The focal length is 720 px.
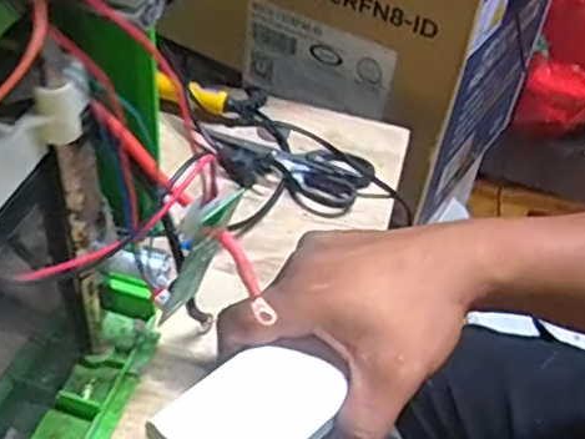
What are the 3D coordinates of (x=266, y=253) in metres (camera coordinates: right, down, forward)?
(-0.018, 0.023, 0.478)

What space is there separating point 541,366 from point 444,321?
0.31 m

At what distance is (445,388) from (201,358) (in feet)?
1.09

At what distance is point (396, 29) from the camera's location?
22.87 inches

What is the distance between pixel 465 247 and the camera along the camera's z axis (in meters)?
0.38

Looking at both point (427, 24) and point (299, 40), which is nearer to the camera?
point (427, 24)

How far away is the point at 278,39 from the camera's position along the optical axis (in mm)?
649

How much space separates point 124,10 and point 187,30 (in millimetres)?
430

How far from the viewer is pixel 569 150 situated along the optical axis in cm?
116.3

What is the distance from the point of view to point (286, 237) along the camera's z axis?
496mm

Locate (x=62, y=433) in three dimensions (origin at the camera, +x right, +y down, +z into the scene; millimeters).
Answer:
(-121, 113, 373)

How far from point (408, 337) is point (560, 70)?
0.83 metres

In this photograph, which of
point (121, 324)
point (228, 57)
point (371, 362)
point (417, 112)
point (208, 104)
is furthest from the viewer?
point (228, 57)

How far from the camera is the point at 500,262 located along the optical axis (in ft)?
1.24

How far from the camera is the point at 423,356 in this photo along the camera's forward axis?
35.7cm

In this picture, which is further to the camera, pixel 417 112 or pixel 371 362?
pixel 417 112

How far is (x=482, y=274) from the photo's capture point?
1.233ft

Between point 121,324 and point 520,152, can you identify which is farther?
point 520,152

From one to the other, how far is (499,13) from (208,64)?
0.912ft

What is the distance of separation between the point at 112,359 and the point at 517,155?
3.046ft

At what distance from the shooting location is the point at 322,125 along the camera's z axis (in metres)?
0.58

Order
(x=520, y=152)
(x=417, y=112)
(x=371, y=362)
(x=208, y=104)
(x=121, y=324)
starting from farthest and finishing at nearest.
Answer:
(x=520, y=152)
(x=417, y=112)
(x=208, y=104)
(x=121, y=324)
(x=371, y=362)

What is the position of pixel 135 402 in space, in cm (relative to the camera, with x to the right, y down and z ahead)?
(-8.7, 10.1, 39.3)
